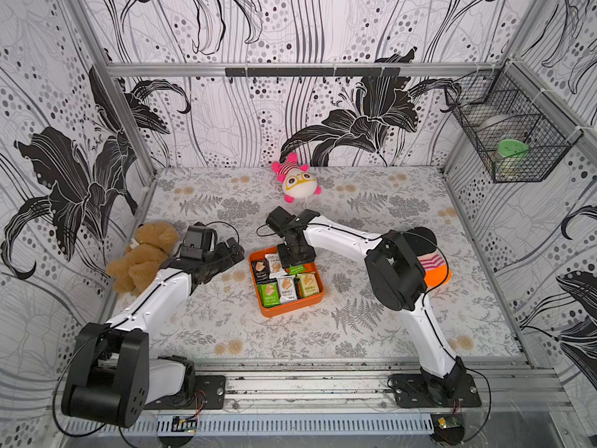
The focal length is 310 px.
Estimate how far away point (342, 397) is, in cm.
74.7
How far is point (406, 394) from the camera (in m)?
0.743
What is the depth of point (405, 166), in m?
1.260
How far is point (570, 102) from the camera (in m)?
0.741
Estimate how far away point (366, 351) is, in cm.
81.4
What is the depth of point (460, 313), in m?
0.873
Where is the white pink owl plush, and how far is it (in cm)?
(297, 182), 109.8 cm
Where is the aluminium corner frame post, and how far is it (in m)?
(117, 99), 0.995 m
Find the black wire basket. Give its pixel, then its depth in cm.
(519, 134), 82.6 cm
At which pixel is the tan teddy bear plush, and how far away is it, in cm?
(154, 240), 93.0 cm
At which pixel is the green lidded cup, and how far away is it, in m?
(511, 151), 0.803 m
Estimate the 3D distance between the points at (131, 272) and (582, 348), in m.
1.102
